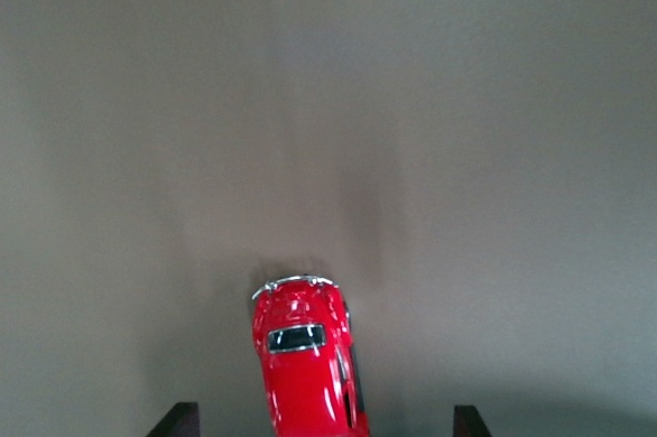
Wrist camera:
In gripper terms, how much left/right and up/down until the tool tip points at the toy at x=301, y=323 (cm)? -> Slide 1.3 cm left and 3.1 cm up.
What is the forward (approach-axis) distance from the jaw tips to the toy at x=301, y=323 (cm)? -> That'd be 1.9 cm.
